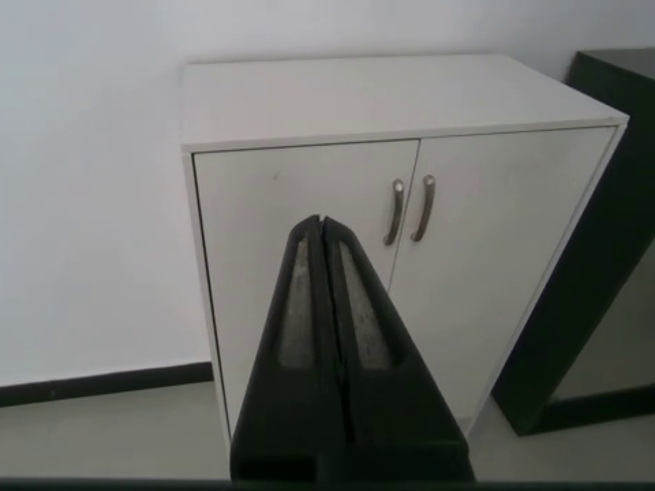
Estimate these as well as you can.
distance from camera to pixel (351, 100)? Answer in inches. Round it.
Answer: The camera is 22 in from pixel (351, 100).
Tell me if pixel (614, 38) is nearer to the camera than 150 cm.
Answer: Yes
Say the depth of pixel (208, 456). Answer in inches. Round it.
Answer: 39 in from the camera.
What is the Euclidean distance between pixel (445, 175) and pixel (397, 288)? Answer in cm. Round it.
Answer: Approximately 18 cm.
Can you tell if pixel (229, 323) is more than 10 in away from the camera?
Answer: Yes
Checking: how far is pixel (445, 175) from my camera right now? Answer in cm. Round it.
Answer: Maybe 55 cm.
